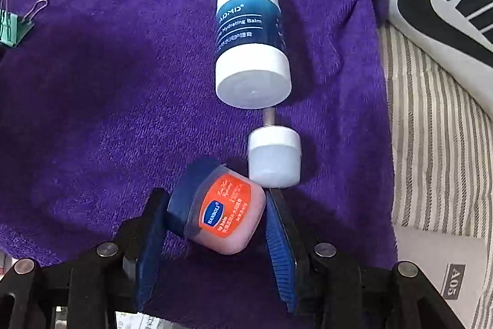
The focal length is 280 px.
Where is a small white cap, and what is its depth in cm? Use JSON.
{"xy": [274, 156], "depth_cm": 11.4}
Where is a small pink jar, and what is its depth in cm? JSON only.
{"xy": [223, 211], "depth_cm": 10.4}
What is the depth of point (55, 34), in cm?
18.0
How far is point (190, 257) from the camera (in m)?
0.116
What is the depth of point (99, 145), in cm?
14.2
